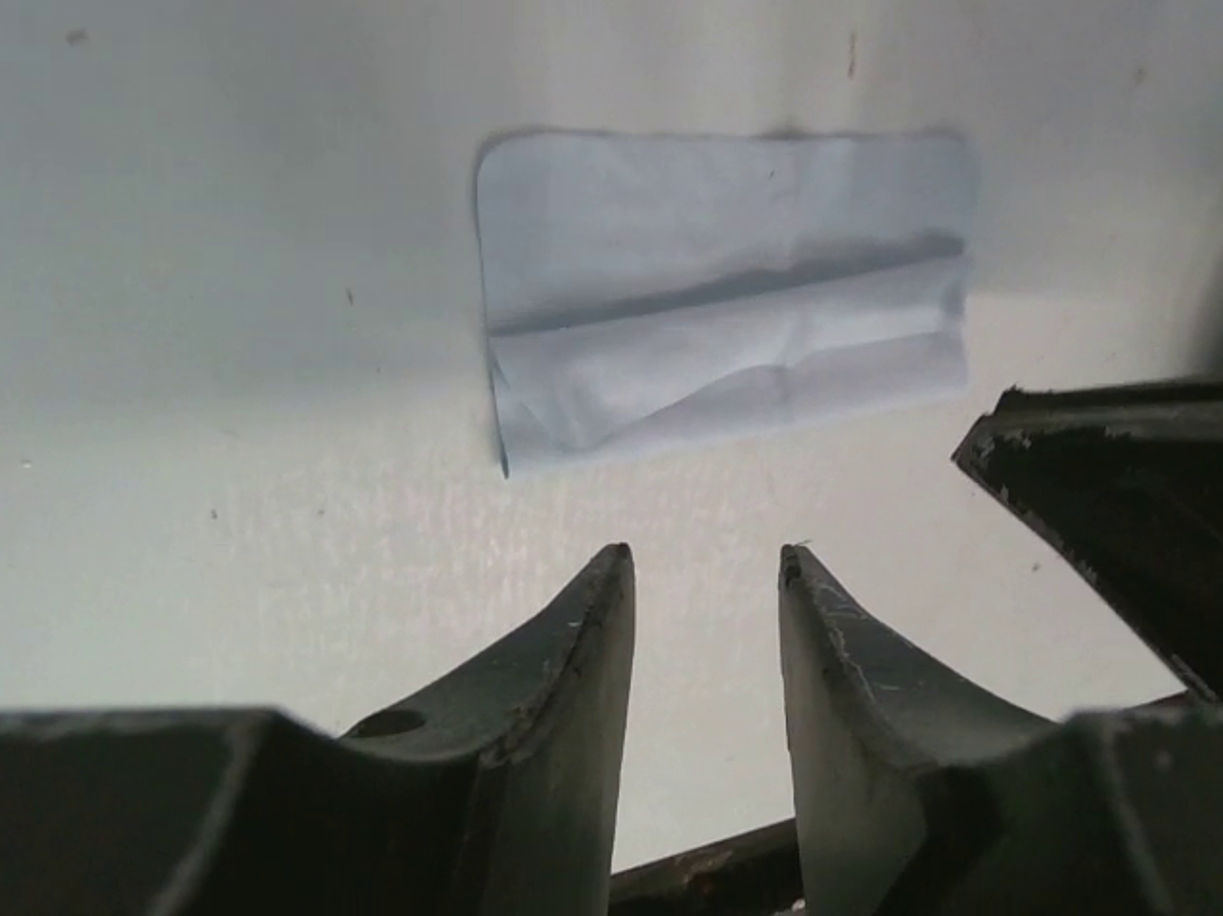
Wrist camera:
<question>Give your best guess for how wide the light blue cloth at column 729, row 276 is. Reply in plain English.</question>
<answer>The estimated width of the light blue cloth at column 729, row 276 is 73 millimeters.</answer>
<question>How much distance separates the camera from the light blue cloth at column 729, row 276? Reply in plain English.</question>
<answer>From the viewpoint of this photo, the light blue cloth at column 729, row 276 is 201 millimeters away.</answer>
